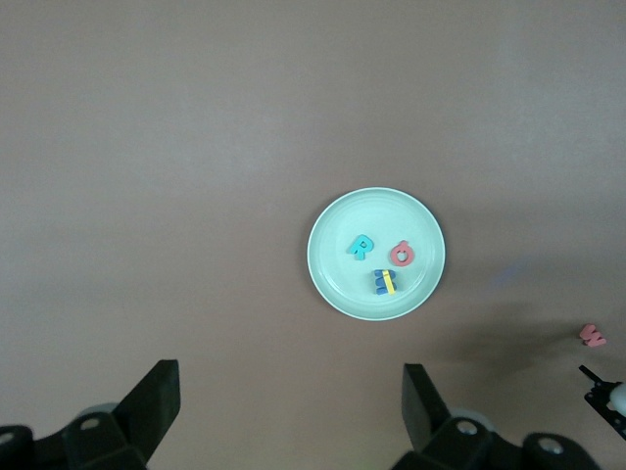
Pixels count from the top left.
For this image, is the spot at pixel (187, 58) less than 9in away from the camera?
No
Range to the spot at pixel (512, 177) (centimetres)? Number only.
54.2
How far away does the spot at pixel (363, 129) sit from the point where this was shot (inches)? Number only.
21.7
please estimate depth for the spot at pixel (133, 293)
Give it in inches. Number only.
24.6
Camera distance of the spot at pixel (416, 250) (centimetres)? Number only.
56.6
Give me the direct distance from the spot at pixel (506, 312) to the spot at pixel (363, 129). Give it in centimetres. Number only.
35.2
